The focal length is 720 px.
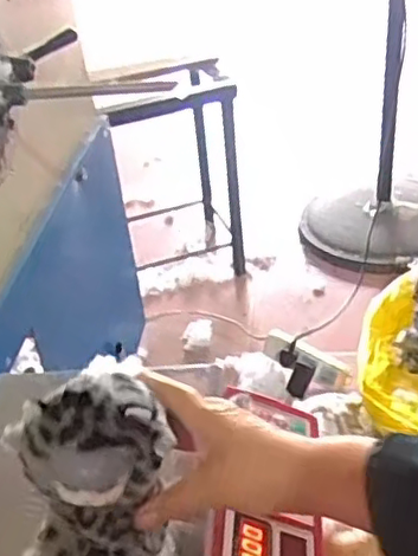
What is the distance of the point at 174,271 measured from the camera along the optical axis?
1725 millimetres

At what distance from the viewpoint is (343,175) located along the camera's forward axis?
7.748ft

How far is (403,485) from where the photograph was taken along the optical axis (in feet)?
1.341

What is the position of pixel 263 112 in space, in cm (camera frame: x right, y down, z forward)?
(17.4, -52.6, 227.6)

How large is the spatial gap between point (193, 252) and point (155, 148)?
24.35 inches

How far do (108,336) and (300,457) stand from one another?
95.3cm

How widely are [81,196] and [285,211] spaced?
1.398m

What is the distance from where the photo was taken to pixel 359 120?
2181 mm

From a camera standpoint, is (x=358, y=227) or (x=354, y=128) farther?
(x=354, y=128)

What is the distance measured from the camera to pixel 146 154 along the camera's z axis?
2236 mm

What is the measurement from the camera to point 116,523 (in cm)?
49.5

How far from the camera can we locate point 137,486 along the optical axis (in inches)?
19.02

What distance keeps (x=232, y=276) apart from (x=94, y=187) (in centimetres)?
57.4

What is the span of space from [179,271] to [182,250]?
0.326ft

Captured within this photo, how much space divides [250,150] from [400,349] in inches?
48.59

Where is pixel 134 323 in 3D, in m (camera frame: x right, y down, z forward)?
(-0.149, 0.091, 1.451)

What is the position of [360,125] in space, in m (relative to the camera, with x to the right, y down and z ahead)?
(0.466, -0.467, 2.195)

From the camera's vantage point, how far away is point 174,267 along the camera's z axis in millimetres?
1725

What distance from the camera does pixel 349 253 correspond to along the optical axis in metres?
1.705

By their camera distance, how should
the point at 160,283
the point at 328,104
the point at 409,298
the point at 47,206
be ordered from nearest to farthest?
1. the point at 47,206
2. the point at 409,298
3. the point at 160,283
4. the point at 328,104

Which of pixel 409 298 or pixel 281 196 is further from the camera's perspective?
pixel 281 196

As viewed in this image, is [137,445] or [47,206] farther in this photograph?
[47,206]

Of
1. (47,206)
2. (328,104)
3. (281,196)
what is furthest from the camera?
(281,196)
